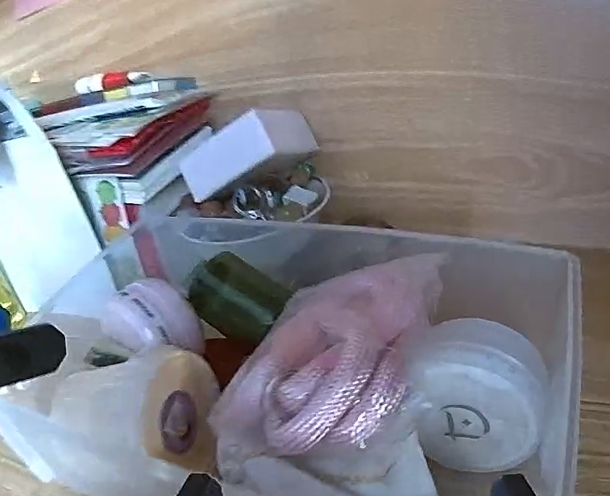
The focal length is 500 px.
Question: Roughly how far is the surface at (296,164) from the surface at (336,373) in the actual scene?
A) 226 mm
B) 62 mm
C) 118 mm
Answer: A

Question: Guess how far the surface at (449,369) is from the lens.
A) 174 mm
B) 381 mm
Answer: A

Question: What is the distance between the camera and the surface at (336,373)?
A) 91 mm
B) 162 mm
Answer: B

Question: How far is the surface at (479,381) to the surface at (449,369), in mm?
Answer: 12 mm.

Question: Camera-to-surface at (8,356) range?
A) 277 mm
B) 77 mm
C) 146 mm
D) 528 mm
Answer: C

